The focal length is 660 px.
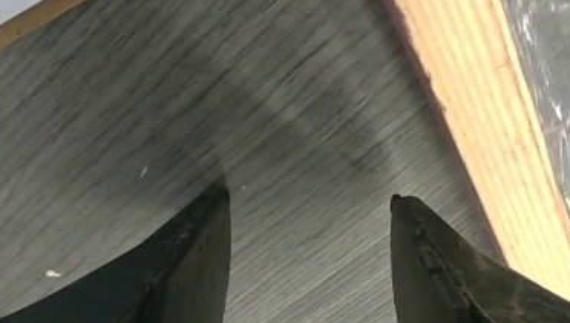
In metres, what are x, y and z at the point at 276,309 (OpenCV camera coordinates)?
(-0.002, 0.039, 0.178)

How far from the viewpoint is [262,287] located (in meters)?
0.171

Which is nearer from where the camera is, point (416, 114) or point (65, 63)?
point (65, 63)

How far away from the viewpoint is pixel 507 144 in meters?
0.145

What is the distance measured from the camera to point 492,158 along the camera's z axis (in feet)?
0.483

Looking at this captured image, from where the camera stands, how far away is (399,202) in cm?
13.6

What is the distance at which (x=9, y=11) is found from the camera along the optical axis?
109 millimetres

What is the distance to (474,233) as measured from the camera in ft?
0.566

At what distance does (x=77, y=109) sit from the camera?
130mm

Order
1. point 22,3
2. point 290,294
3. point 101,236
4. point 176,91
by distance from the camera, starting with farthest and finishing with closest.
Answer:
point 290,294, point 101,236, point 176,91, point 22,3

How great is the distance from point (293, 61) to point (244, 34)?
0.038ft

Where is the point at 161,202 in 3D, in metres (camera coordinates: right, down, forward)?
(-0.027, 0.009, 0.148)

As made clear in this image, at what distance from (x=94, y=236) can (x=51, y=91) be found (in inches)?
1.53

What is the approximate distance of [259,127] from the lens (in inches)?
5.49

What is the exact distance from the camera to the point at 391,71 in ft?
0.446

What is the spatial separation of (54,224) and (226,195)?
3.8 cm

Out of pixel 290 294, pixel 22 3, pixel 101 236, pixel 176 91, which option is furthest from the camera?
pixel 290 294

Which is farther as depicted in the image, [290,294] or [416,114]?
[290,294]

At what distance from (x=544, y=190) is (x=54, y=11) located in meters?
0.115

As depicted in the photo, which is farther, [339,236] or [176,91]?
[339,236]

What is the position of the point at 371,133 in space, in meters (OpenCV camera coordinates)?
(0.019, -0.006, 0.146)

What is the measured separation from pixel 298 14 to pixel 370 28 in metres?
0.015

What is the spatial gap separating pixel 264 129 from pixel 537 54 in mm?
60
